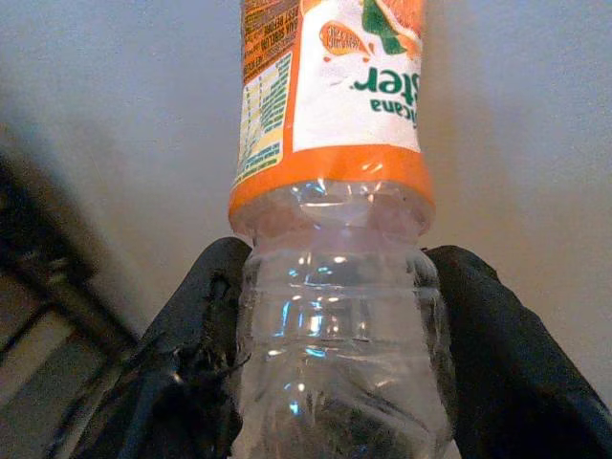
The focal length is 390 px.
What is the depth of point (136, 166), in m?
0.36
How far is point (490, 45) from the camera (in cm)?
16.4
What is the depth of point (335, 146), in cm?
7.5
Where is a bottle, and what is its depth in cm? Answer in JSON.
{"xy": [347, 375], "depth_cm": 6.6}
